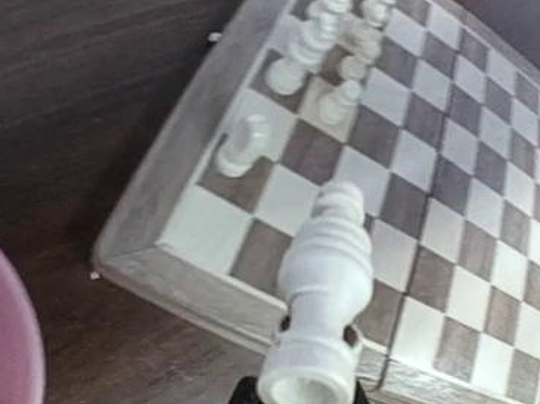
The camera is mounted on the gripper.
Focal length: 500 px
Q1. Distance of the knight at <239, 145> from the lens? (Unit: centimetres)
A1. Approx. 20.7 centimetres

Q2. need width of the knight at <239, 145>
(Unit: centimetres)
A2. Approx. 1.8 centimetres

